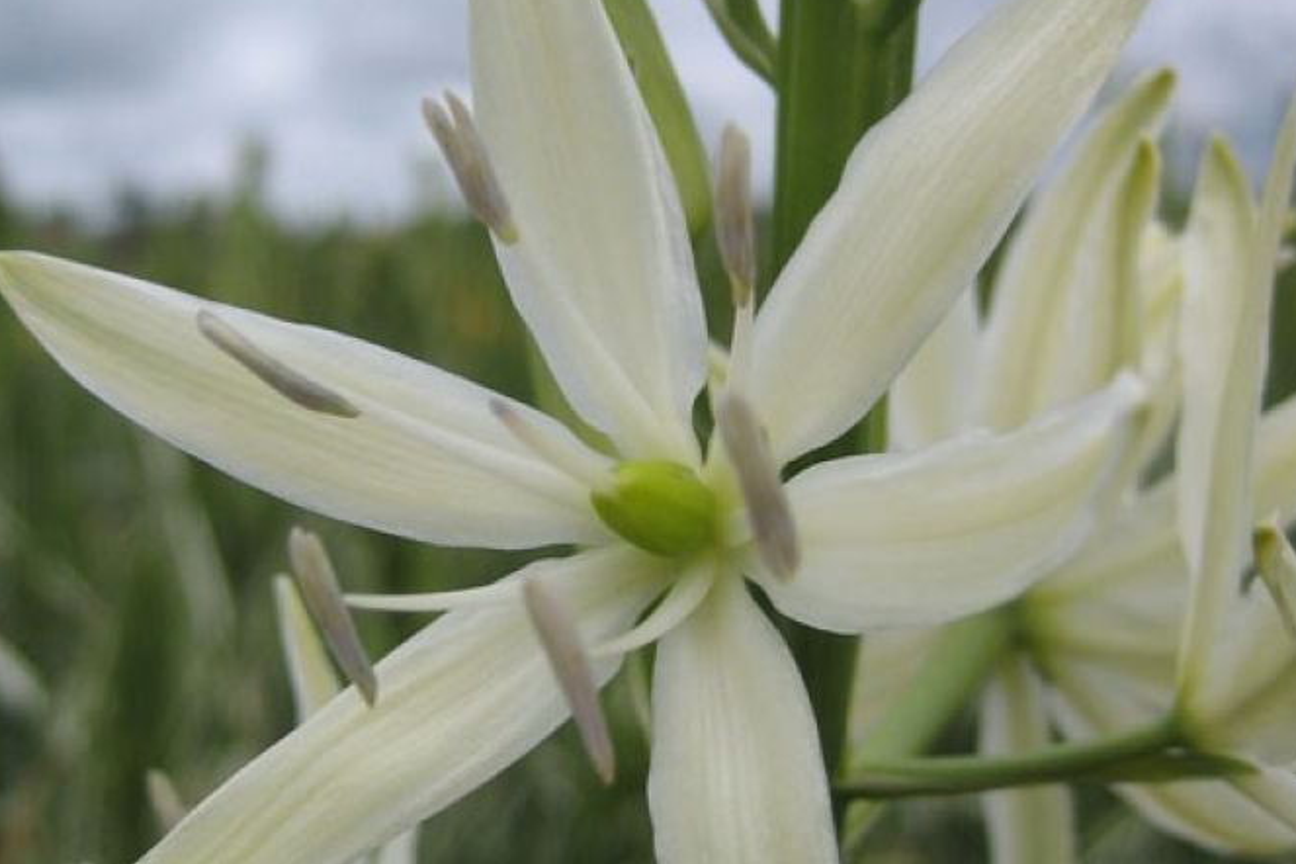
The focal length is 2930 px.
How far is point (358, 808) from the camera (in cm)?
12.7
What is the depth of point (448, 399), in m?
0.137
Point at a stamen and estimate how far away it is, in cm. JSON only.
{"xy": [571, 673], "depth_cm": 12.4}
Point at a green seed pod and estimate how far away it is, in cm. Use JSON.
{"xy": [657, 507], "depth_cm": 13.6}
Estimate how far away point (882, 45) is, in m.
0.142
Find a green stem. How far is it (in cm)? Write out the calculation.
Pixel: (1040, 765)
Edge pixels: (837, 784), (1244, 765)
Apparent size = √((1244 - 837)² + (784 - 765)²) = 407 px
Real size ≈ 1.9 cm
Distance from the camera = focal length · real size / apparent size = 2930 · 1.9 / 407 = 13.7 cm
